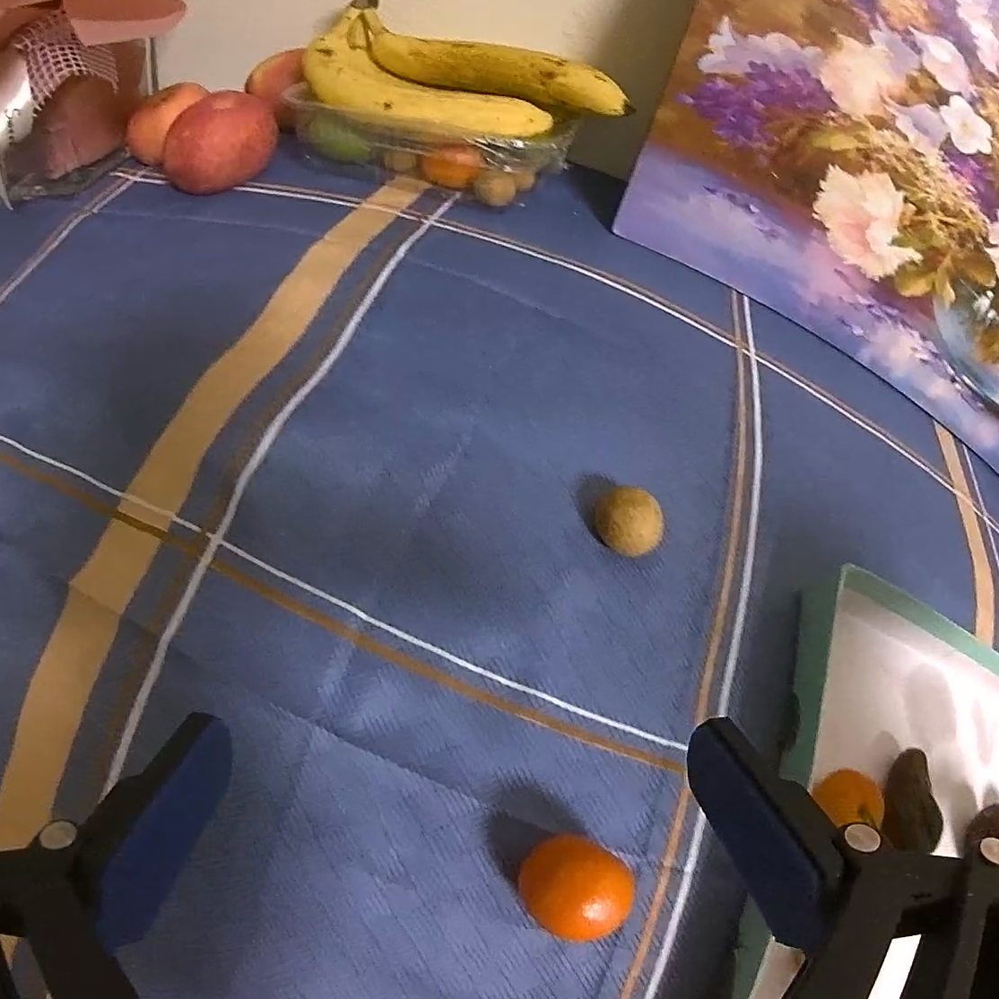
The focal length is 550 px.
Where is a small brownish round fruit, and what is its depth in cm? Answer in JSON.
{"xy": [628, 519], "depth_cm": 19.2}
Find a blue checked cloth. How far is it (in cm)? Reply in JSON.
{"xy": [303, 499], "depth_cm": 19.6}
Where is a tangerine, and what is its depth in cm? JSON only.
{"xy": [577, 887], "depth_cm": 13.0}
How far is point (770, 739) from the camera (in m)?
0.184
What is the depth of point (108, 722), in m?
0.154
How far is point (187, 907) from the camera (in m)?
0.135
